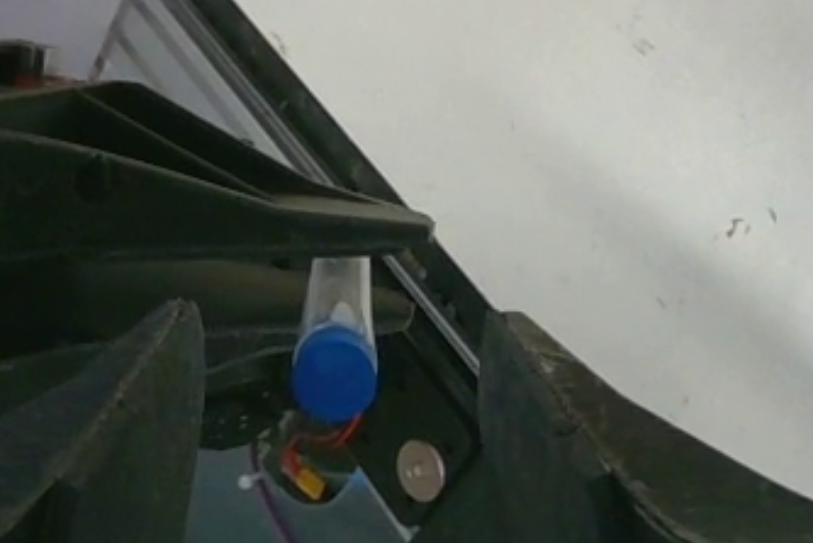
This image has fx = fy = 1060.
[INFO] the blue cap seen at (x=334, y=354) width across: 1.3 cm
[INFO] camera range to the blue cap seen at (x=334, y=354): 16.2 cm
